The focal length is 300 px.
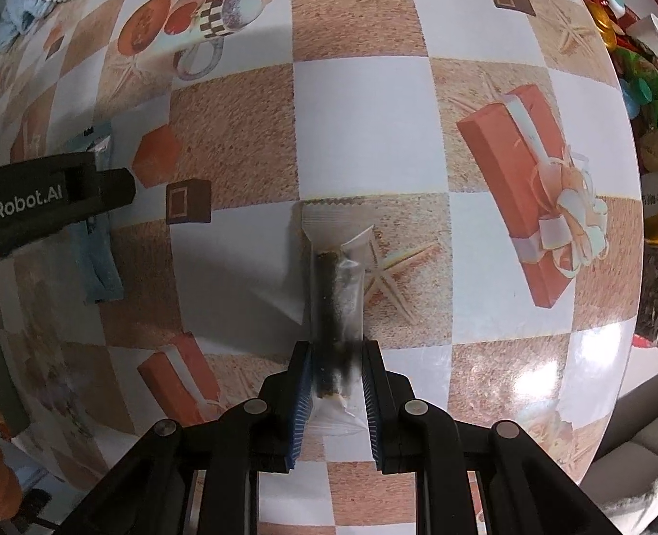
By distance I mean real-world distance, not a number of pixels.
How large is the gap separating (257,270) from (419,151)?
0.273ft

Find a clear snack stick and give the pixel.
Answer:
(335, 291)

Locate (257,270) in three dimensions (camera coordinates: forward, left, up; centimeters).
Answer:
(12.4, 3.0, -0.1)

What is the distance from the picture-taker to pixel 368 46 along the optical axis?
4.28 inches

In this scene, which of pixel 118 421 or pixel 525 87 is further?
pixel 118 421

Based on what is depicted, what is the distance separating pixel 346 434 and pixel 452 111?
0.505 ft

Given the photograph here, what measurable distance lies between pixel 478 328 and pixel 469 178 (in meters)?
0.065

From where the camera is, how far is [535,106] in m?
0.104

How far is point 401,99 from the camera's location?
11.0 centimetres

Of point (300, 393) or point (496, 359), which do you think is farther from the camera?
point (496, 359)

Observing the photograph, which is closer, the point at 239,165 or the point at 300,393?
the point at 300,393

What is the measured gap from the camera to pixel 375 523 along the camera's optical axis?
137 mm

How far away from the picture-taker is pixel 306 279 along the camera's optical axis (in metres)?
0.123

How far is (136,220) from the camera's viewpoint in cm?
12.7

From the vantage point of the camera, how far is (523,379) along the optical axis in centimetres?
11.9

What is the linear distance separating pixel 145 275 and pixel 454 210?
14.5 cm

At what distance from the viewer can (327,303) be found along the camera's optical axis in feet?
0.366

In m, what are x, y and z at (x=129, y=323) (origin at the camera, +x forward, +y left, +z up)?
(0.134, 0.107, -0.029)
